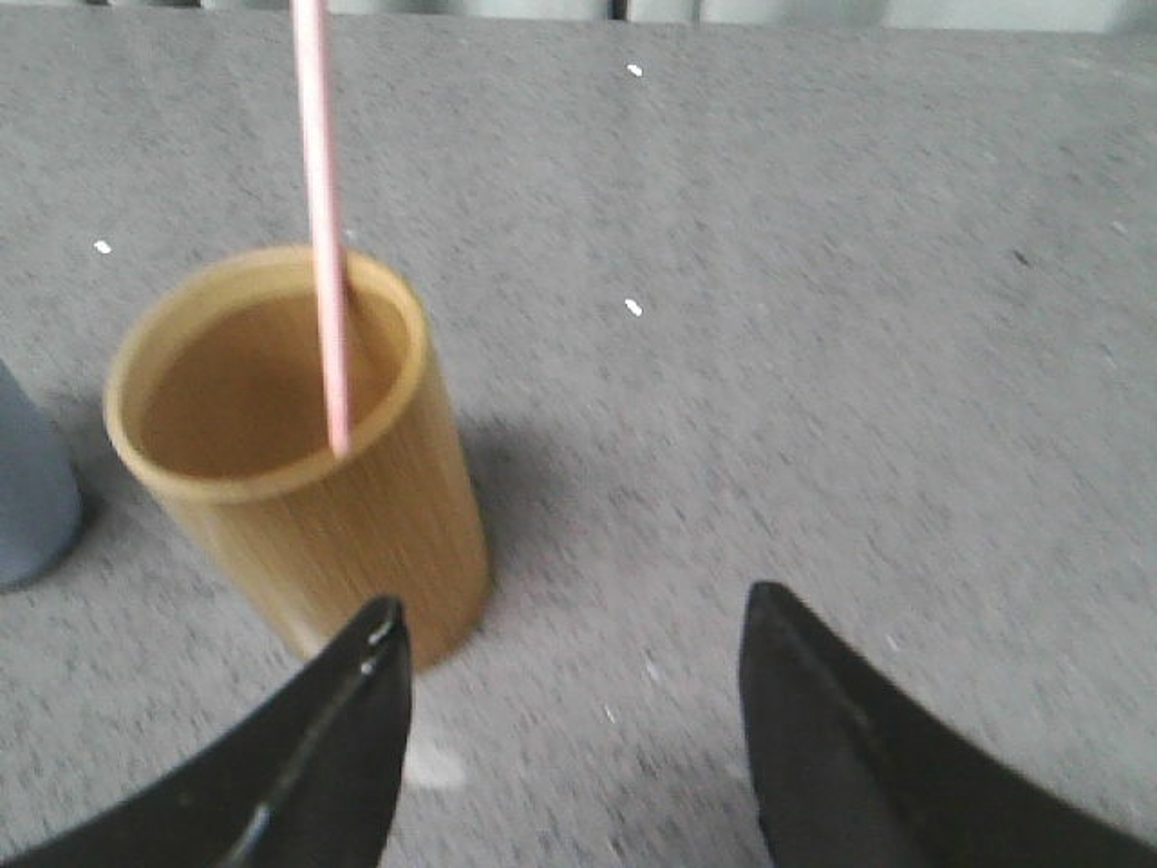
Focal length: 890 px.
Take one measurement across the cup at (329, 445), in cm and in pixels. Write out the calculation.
True span ~ 14.5 cm
Opposite edges: (185, 283), (480, 615)
Span in pixels = sqrt((480 - 185)**2 + (615 - 283)**2) = 444 px
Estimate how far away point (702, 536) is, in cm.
33.8
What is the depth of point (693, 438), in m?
0.365
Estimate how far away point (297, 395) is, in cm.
28.3
